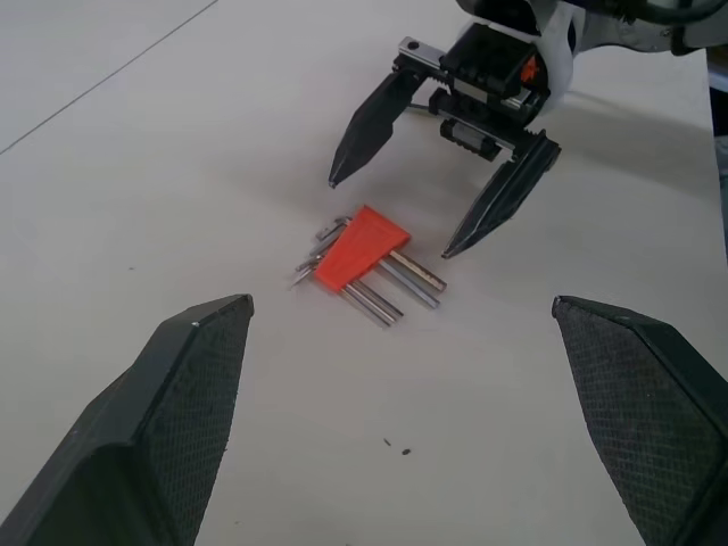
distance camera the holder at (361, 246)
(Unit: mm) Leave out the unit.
225
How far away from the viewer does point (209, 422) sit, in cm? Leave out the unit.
7.6
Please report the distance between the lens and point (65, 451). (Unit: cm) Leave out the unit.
5.6
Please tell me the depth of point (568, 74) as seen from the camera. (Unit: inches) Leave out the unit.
8.6
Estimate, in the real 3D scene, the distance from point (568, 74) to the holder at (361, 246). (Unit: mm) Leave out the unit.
133
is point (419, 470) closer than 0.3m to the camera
Yes.
